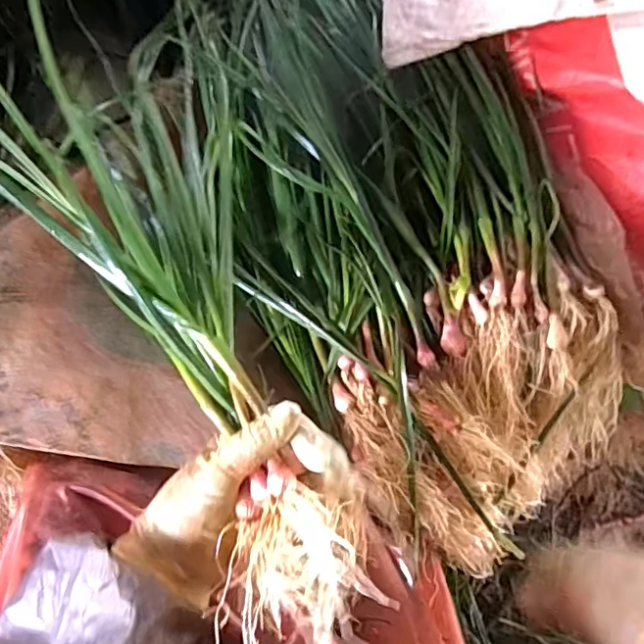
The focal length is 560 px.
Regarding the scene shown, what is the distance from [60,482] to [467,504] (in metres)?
0.346

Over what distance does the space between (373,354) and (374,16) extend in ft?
1.078

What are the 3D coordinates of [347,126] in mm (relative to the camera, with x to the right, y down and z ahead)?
(18, -180, 578)

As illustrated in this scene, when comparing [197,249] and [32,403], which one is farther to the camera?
[32,403]

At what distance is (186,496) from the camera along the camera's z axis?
0.296 m

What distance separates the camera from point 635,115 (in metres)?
0.544

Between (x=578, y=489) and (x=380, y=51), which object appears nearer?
(x=380, y=51)

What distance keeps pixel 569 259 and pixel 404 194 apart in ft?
0.509

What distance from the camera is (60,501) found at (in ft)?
1.258

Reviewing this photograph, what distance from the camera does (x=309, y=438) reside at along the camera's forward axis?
0.970 feet

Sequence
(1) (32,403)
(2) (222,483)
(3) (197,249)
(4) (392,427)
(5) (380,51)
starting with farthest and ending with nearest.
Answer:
1. (5) (380,51)
2. (4) (392,427)
3. (1) (32,403)
4. (3) (197,249)
5. (2) (222,483)

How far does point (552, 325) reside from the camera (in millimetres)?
510

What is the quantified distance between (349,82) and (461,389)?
31.9 centimetres

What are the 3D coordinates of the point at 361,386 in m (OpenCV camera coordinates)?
(0.030, 0.061, 0.492)

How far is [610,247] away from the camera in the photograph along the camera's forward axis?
0.527m

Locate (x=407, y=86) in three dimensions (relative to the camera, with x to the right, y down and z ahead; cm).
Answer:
(7.2, -21.0, 57.1)

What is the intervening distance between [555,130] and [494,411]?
0.267 m

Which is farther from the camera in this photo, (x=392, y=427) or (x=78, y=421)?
(x=392, y=427)

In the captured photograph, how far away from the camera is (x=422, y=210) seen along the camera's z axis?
556 mm

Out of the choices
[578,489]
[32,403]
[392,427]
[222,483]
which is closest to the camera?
[222,483]

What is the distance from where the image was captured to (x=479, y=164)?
54.5 cm

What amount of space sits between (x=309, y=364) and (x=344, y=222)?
12.9 centimetres

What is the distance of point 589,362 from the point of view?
52.3cm
